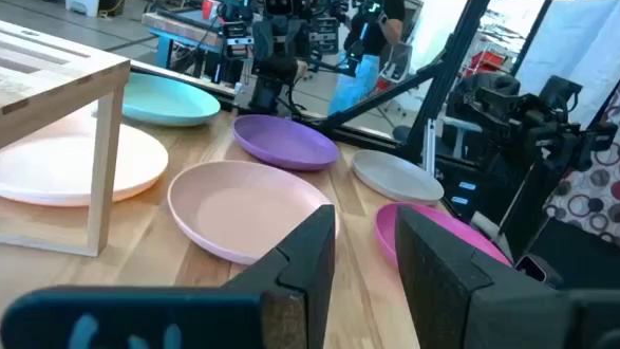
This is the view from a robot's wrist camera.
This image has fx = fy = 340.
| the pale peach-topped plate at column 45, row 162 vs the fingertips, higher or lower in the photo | higher |
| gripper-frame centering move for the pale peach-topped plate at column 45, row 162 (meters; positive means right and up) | [-0.33, -0.07] |
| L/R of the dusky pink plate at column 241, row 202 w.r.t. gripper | left |
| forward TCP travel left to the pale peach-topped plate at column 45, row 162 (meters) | 0.25 |
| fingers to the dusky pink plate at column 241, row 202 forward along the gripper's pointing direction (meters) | 0.29 |
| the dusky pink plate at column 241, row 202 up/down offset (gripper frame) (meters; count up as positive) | -0.14 |
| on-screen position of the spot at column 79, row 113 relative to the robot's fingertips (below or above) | above |
